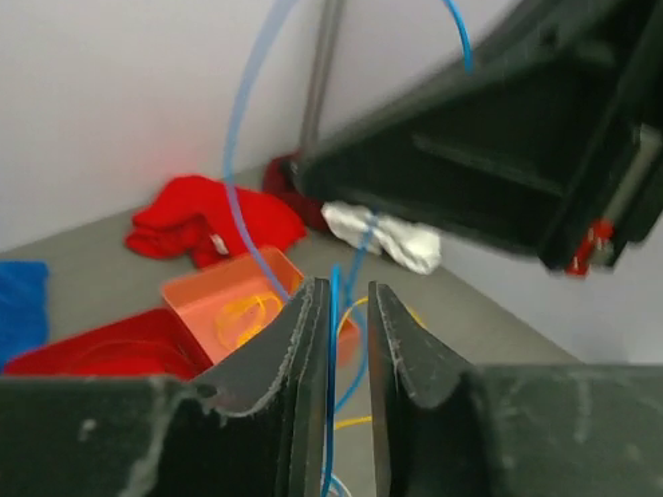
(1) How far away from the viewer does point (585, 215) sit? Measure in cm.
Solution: 14.8
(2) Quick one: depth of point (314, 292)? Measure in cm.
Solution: 12.8
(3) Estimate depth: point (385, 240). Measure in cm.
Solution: 87.4
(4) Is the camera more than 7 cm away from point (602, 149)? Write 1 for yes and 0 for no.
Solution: 1
